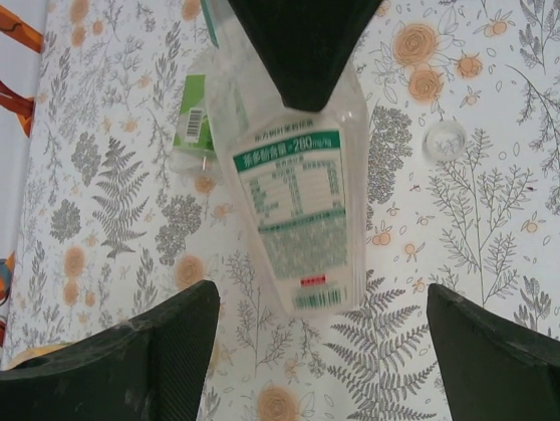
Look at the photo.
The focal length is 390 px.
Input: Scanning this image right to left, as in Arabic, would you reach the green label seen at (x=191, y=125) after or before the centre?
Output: after
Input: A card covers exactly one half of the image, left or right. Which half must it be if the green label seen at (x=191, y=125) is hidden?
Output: left
